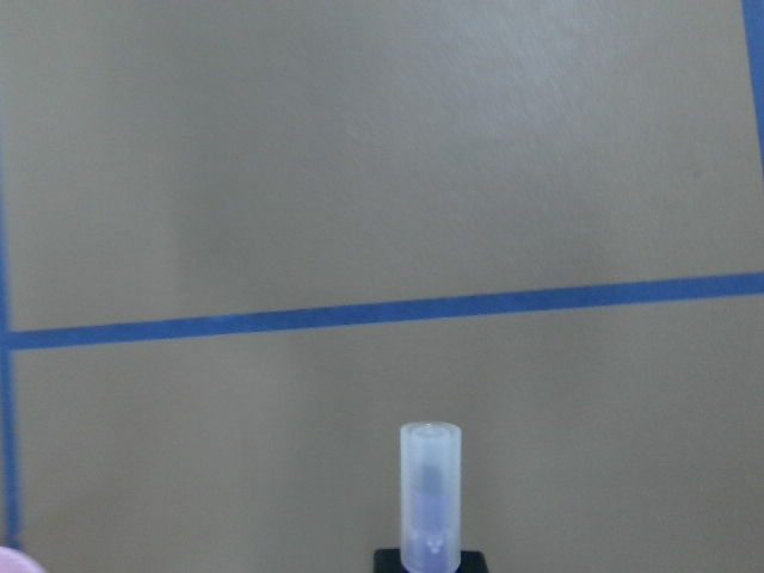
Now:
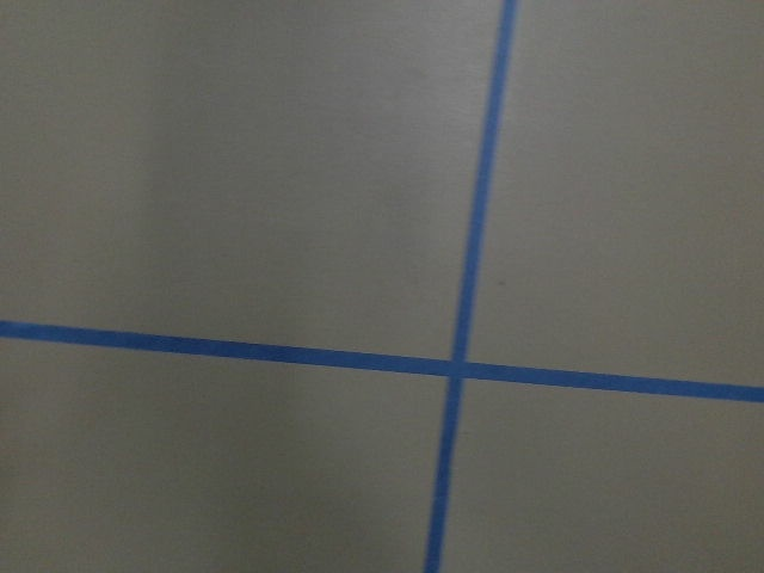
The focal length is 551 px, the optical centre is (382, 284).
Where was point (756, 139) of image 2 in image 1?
out of view
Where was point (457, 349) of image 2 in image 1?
out of view
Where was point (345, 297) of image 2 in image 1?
[620, 214]
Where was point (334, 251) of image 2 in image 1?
[594, 157]
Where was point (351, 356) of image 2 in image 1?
[644, 288]
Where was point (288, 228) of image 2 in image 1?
[527, 140]
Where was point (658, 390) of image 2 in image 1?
out of view
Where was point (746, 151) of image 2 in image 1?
out of view
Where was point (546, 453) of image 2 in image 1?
out of view
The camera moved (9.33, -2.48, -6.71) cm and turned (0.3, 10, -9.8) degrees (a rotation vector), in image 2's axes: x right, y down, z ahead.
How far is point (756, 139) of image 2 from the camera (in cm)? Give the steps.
Same point in image 1: out of view, so can't triangulate
Estimated depth ≈ 36.8 cm
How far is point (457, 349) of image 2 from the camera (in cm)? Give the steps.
Same point in image 1: out of view, so can't triangulate
Estimated depth ≈ 34.7 cm
